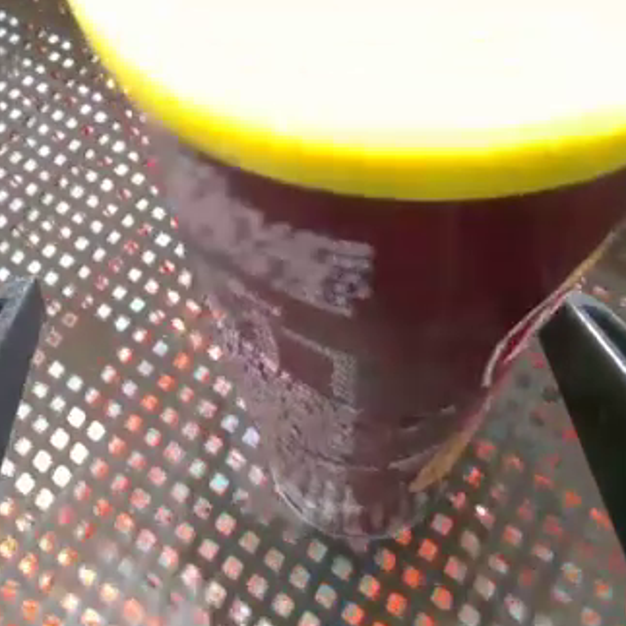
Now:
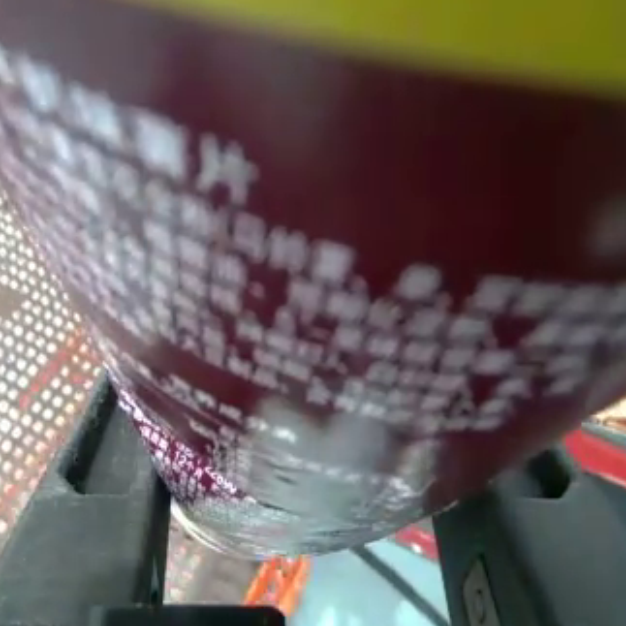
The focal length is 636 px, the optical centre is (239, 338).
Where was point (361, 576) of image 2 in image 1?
hidden
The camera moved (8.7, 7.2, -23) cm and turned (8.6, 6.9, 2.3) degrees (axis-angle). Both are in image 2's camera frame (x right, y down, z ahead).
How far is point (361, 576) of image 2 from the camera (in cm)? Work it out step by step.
In image 1: hidden, so can't triangulate
Depth ≈ 107.1 cm
